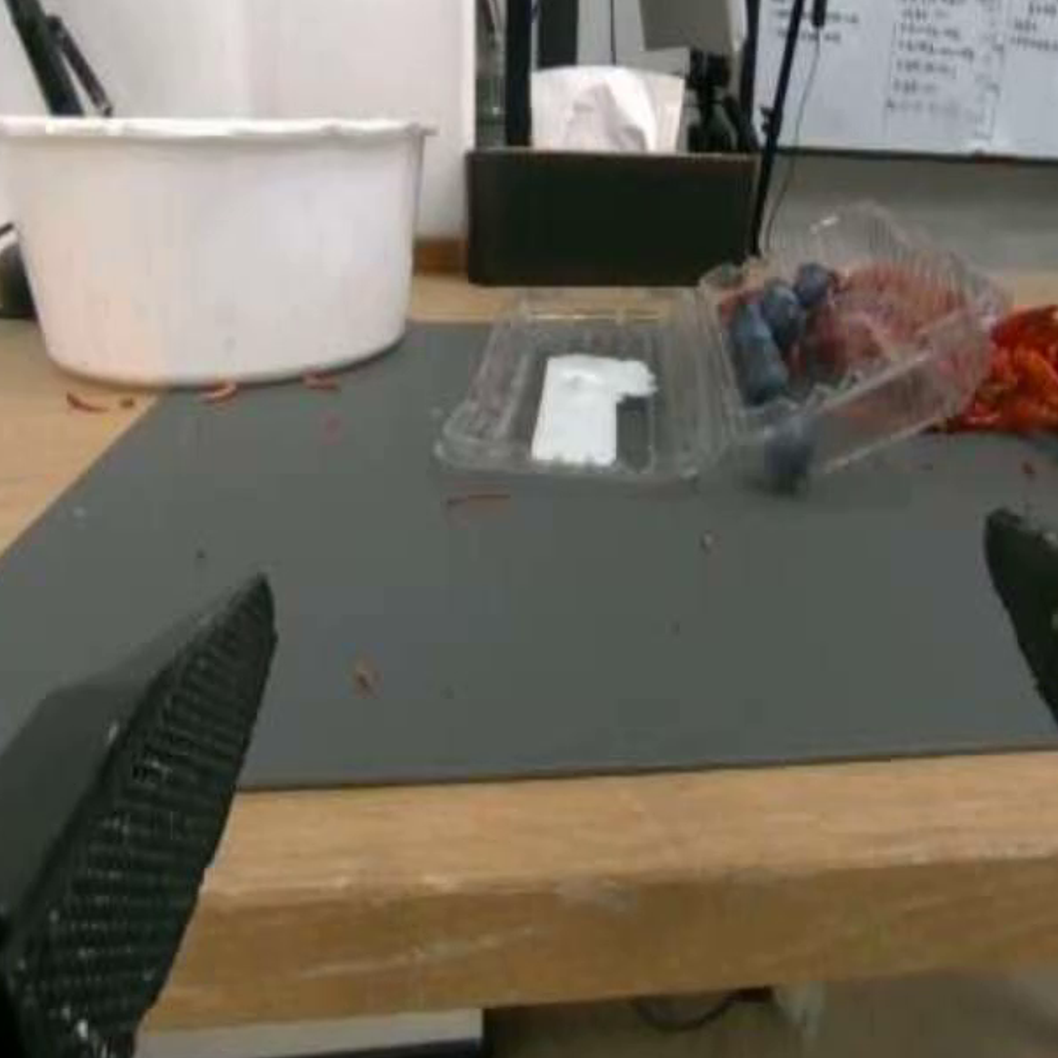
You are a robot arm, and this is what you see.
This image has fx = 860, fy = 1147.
Can you tell how far the white bowl @ (198, 252) is from the camera, in cm?
Answer:
About 38.1 cm.
How long is the white bowl @ (198, 252) in actual size, in cm?
Answer:
18.5 cm end to end.
